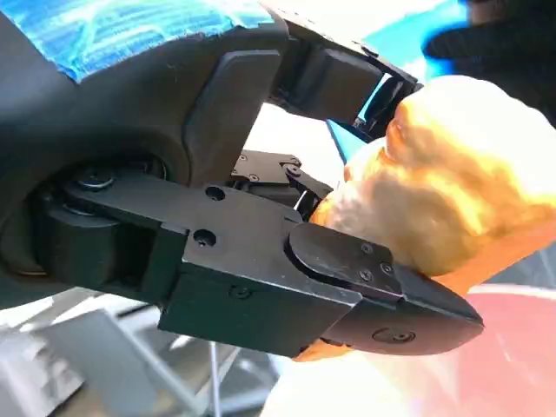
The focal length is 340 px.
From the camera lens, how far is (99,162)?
0.192 ft

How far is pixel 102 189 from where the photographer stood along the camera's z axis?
0.056 metres

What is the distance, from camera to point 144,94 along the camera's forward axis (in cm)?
5.6

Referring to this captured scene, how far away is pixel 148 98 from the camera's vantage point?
5.7 centimetres

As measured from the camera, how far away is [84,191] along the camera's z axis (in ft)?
0.180
